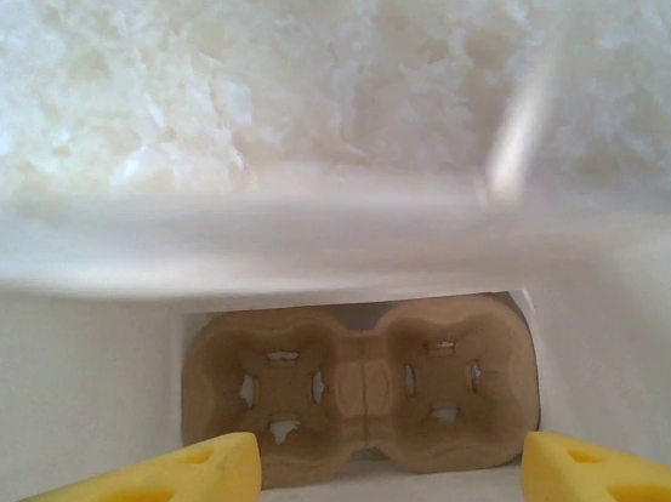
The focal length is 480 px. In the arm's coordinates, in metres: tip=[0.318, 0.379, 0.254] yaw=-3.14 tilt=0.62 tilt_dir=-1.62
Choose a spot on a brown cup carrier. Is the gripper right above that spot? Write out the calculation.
Brown cup carrier: pixel (360, 386)
Where the gripper would land: (376, 389)
Error right in the image ~ -0.010 m
Error up in the image ~ 0.002 m
Image right, in the arm's axes = (cos(yaw), sin(yaw)) = (cos(-3.14), sin(-3.14)) = (-1.000, -0.002)
Image up, in the arm's axes = (-sin(yaw), cos(yaw)) = (0.002, -1.000)
Move = error right * image right + error up * image up = -0.010 * (-1.000, -0.002) + 0.002 * (0.002, -1.000) = (0.010, -0.002) m
Goal = tip + move = (0.318, 0.379) + (0.010, -0.002) = (0.328, 0.377) m
Length of the move = sqrt(0.010**2 + (-0.002)**2) = 0.010 m
Lined up (within 0.02 m)? 0.010 < 0.02, so yes
